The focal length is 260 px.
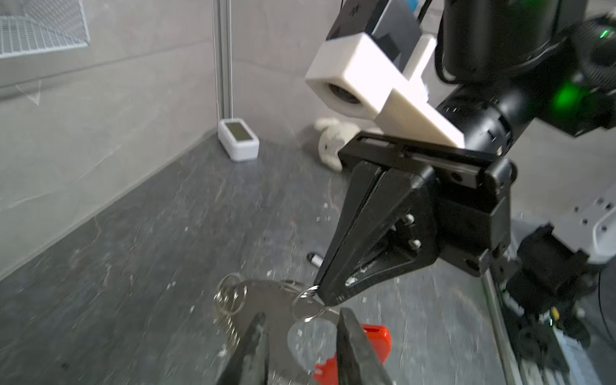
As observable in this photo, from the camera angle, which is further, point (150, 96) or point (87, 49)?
point (150, 96)

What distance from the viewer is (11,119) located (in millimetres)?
347

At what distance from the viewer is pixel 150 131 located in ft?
1.889

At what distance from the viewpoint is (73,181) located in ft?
1.477

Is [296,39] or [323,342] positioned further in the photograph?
[296,39]

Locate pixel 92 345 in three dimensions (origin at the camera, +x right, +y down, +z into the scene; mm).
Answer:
(-270, 178, 335)

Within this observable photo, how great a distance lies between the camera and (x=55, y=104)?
0.389m

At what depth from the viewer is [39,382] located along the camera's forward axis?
302mm

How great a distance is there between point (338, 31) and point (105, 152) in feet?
1.797

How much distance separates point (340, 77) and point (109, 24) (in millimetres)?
528

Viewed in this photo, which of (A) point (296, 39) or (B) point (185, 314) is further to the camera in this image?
(A) point (296, 39)

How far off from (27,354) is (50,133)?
0.284 meters

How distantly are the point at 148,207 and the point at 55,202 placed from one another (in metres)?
0.135

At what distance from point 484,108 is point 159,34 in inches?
23.88

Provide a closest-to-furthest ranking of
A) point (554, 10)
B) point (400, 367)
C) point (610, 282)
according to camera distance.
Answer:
point (554, 10), point (400, 367), point (610, 282)

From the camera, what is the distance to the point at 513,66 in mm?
161

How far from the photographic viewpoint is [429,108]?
13.0cm

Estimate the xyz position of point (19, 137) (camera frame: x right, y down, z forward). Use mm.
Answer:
(-410, -73, 363)

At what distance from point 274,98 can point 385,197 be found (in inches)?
26.90

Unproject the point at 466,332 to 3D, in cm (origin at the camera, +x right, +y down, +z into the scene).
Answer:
(24.5, 20.1, 42.4)

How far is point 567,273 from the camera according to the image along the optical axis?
0.376 m

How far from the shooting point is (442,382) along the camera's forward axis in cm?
36.8

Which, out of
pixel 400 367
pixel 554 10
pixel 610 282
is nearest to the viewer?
pixel 554 10
